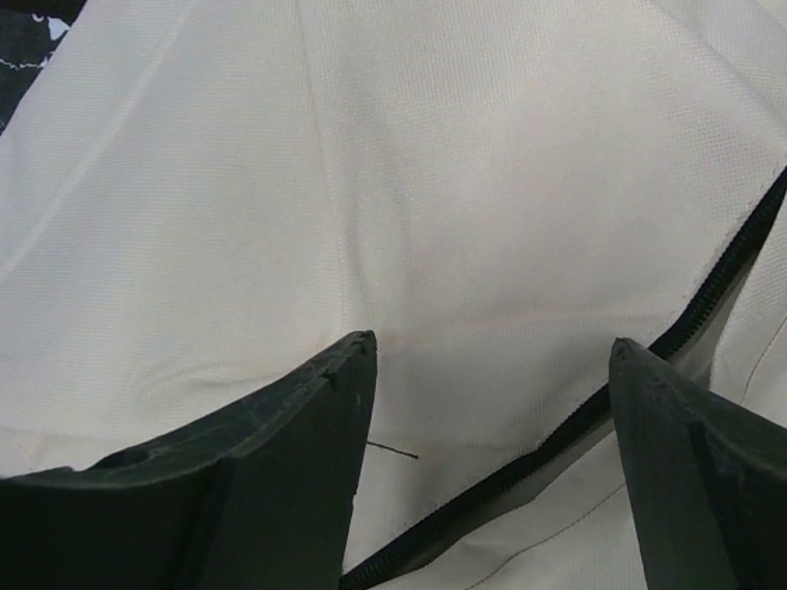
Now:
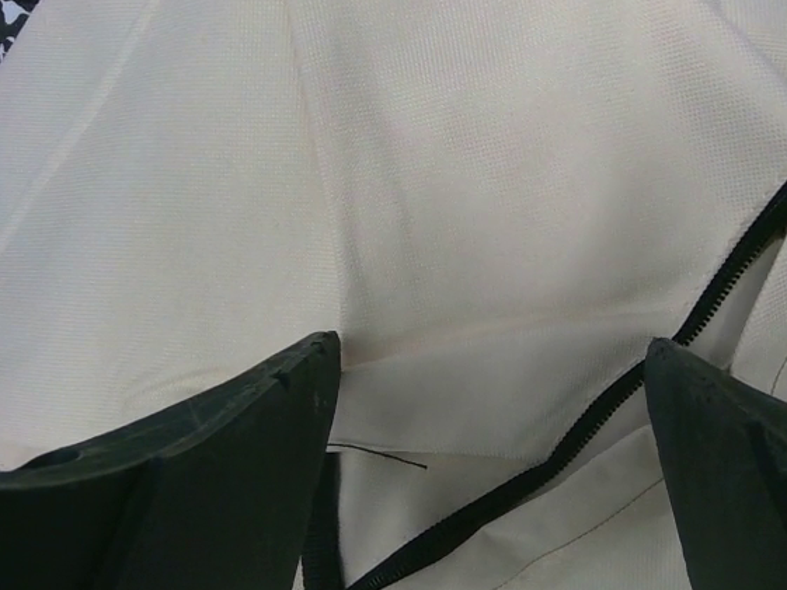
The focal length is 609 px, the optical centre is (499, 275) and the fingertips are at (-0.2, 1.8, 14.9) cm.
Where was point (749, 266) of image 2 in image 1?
[733, 270]
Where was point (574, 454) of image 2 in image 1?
[568, 444]
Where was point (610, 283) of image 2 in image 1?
[597, 287]
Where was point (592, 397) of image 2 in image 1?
[587, 391]
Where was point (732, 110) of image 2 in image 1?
[713, 128]
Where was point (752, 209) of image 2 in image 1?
[736, 219]
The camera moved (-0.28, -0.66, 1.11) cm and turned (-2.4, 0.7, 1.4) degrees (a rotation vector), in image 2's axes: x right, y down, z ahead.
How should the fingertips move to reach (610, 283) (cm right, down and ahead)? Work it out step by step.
Same point in image 1: (597, 287)
Lens distortion: small
With the camera's turn undone = (597, 287) rotated by (2.4, -0.7, -1.4) degrees = (589, 259)
Shift in y = 259 - 283 = -24 px
Pixels from centre = 259 - 275 = -16 px
Depth = (focal length * move down - pixels from centre * move ahead) / shift = (609 * (-0.66) - (-16) * 1.11) / (-24) = (-401.94 - (-17.76)) / (-24) = -384.18 / (-24) = 16.0 cm
Right of the camera = (x - centre x) * depth / focal length = (610 - 499) * 16.0 / 609 = 2.9 cm
Down from the camera = (y - centre y) * depth / focal length = (283 - 275) * 16.0 / 609 = 0.2 cm
Offset = (right, down, depth) - fingertips = (2.9, 0.2, 16.0) - (-0.2, 1.8, 14.9) = (3.1, -1.6, 1.1) cm
Between the fingers? no
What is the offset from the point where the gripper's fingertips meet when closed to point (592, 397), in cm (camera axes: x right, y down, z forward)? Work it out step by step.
Same point in image 1: (587, 391)
Lens distortion: small
With the camera's turn undone = (587, 391) rotated by (2.4, -0.7, -1.4) degrees = (581, 363)
Shift in y = 363 - 397 = -34 px
Pixels from centre = 363 - 275 = 88 px
Depth = (focal length * move down - pixels from centre * move ahead) / shift = (609 * (-0.66) - 88 * 1.11) / (-34) = (-401.94 - 97.68) / (-34) = -499.62 / (-34) = 14.7 cm
Right of the camera = (x - centre x) * depth / focal length = (592 - 499) * 14.7 / 609 = 2.2 cm
Down from the camera = (y - centre y) * depth / focal length = (397 - 275) * 14.7 / 609 = 2.9 cm
Offset = (right, down, depth) - fingertips = (2.2, 2.9, 14.7) - (-0.2, 1.8, 14.9) = (2.4, 1.1, -0.2) cm
Between the fingers? maybe
